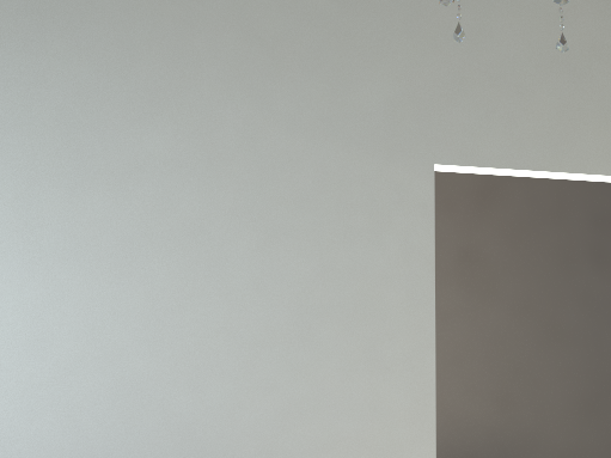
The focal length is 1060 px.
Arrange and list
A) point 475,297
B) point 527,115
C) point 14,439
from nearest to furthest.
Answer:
point 14,439 → point 527,115 → point 475,297

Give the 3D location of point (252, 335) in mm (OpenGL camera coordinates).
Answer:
(-172, -347, -3473)

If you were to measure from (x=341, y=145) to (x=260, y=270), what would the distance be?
0.52 meters

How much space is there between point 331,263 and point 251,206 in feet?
1.09

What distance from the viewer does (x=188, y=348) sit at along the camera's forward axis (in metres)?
3.41

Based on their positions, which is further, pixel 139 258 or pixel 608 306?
pixel 608 306

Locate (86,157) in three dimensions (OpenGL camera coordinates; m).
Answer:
(-0.70, 0.23, -3.39)

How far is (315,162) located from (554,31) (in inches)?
42.0

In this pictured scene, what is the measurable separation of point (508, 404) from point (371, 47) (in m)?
2.46

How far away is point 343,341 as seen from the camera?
355cm

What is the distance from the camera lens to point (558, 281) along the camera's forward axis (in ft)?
18.4

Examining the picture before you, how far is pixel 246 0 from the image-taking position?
3595mm

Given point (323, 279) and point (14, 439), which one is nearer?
point (14, 439)

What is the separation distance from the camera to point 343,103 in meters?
3.65

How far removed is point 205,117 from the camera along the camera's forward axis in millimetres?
3508

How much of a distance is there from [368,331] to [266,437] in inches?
19.3

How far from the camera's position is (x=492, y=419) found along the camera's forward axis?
5421mm

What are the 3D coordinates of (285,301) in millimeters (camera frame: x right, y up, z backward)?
(-67, -240, -3514)

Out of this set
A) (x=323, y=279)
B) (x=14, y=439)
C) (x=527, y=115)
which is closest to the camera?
(x=14, y=439)

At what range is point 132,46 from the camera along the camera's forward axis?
11.4ft

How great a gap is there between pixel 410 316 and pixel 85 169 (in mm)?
1196

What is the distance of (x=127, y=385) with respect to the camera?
11.0 feet
